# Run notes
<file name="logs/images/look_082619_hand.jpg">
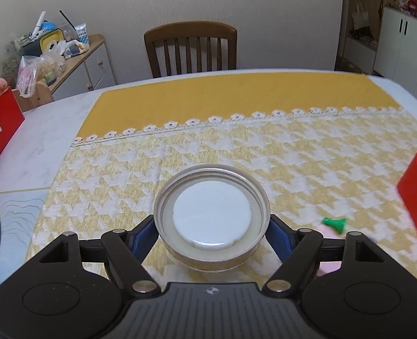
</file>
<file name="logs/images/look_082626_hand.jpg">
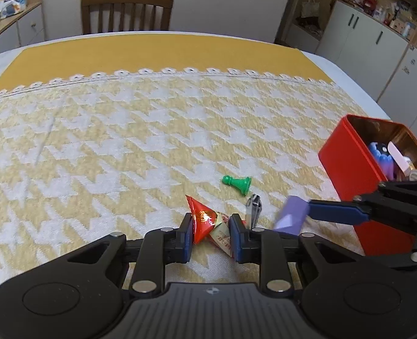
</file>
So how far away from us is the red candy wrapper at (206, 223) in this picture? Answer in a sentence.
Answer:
The red candy wrapper at (206, 223) sits about 144 mm away.
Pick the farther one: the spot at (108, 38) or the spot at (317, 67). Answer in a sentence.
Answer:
The spot at (317, 67) is the more distant one.
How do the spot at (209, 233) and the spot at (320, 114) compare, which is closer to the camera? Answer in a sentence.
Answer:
Pretty sure it's the spot at (209, 233).
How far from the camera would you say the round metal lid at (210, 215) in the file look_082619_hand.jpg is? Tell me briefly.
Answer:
Roughly 131 mm from the viewpoint.
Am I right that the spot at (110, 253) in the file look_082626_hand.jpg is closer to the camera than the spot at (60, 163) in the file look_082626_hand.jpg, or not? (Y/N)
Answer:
Y
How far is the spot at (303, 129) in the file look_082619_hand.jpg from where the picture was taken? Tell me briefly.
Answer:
Depth: 326 mm.
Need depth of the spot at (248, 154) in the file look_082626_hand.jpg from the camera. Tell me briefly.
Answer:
About 238 mm.
